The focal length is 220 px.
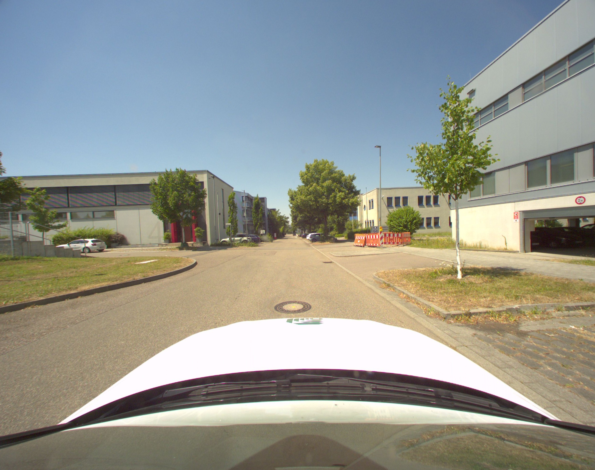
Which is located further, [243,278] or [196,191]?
[196,191]

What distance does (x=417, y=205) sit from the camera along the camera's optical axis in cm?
3502

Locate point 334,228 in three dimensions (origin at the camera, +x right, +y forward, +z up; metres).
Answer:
(7.92, 54.38, 1.38)

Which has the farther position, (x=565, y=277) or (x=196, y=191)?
(x=196, y=191)

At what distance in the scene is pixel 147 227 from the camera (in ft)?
93.2

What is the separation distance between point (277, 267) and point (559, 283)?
8.73 metres

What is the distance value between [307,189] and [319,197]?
2.11m

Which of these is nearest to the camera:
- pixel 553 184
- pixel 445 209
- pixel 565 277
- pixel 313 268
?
pixel 565 277

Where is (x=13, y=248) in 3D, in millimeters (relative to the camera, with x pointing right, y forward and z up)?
(-14081, 10874, -699)

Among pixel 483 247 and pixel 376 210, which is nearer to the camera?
pixel 483 247

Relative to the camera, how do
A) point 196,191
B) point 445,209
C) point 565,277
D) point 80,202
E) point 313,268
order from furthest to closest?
point 445,209 > point 80,202 > point 196,191 > point 313,268 > point 565,277

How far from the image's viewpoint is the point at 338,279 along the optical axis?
24.4 ft

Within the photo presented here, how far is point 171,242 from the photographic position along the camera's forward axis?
92.4 ft

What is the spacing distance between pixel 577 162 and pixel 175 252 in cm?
2889

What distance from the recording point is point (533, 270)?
656 cm

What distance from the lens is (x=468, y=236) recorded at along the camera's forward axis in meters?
18.4

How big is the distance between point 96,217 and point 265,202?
39551 mm

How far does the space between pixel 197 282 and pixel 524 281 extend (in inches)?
356

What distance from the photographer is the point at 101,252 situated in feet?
79.0

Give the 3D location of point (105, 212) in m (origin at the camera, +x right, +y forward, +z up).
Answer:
(-24.89, 28.28, 2.70)

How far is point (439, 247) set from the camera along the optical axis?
1526cm

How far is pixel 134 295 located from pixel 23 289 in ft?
9.95

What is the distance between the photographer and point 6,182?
1305 cm
